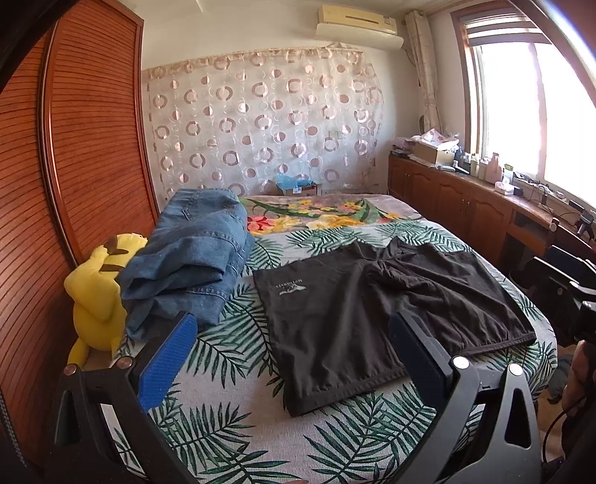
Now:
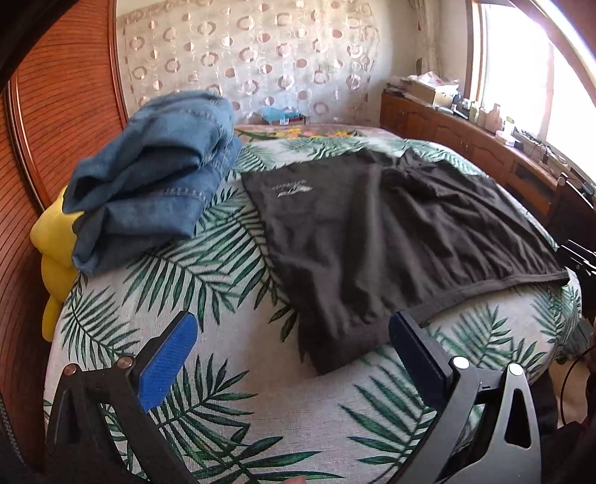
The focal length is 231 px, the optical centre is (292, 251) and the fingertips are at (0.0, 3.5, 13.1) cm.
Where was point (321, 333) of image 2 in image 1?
[293, 394]
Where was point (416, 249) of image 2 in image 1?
[375, 337]
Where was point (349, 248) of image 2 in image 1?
[323, 338]
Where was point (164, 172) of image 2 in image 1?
[197, 281]
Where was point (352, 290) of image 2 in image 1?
[319, 368]
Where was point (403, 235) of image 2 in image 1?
[367, 325]
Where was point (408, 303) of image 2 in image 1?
[358, 378]
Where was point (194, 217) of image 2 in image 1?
[219, 312]
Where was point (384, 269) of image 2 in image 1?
[345, 353]
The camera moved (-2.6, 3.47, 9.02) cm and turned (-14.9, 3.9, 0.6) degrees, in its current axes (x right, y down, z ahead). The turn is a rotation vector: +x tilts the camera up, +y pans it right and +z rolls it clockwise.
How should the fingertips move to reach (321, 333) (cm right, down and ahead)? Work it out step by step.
Same point in image 1: (293, 394)
Lens distortion: noticeable, but triangulation still works here
With the camera's turn undone = (293, 394) rotated by (14.9, -3.9, -0.6) degrees = (279, 321)
Parallax in x = 279 − 321 = -42 px
Pixels from centre = 279 − 292 = -13 px
Depth = (focal length × move right − pixels from centre × move ahead) / parallax = (231 × (-2.6) − (-13) × 9.02) / (-42) = (-600.6 − (-117.26)) / (-42) = -483.34 / (-42) = 11.5 cm
Right of the camera ≈ 1.5 cm
Down from the camera ≈ 4.3 cm
Offset = (right, down, depth) − fingertips = (1.5, 4.3, 11.5) − (0.0, 3.5, 13.1) = (1.5, 0.8, -1.6) cm
Would closing now pinch that exact spot? yes
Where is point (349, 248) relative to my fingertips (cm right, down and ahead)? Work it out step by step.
Same point in image 1: (323, 338)
Lens distortion: small
With the camera's turn undone = (323, 338) rotated by (14.9, -3.9, -0.6) degrees = (306, 274)
Parallax in x = 306 − 349 = -43 px
Pixels from centre = 306 − 292 = 14 px
Depth = (focal length × move right − pixels from centre × move ahead) / parallax = (231 × (-2.6) − 14 × 9.02) / (-43) = (-600.6 − 126.28) / (-43) = -726.88 / (-43) = 16.9 cm
Right of the camera = (x − centre x) × depth / focal length = (349 − 292) × 16.9 / 231 = 4.2 cm
Down from the camera = (y − centre y) × depth / focal length = (248 − 251) × 16.9 / 231 = -0.2 cm
Offset = (right, down, depth) − fingertips = (4.2, -0.2, 16.9) − (0.0, 3.5, 13.1) = (4.2, -3.7, 3.8) cm
Would closing now pinch that exact spot? no
